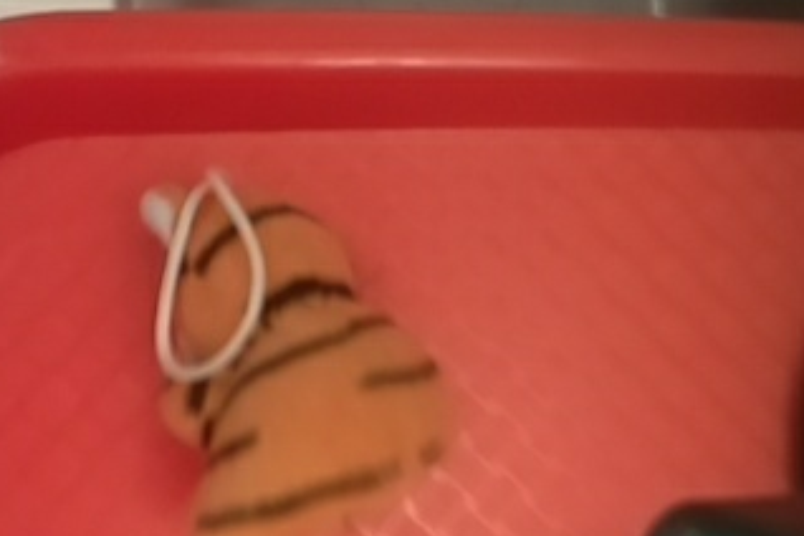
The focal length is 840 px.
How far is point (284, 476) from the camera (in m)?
0.113
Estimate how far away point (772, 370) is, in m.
0.169
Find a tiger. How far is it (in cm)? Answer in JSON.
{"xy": [324, 420], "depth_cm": 11.3}
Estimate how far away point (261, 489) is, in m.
0.113
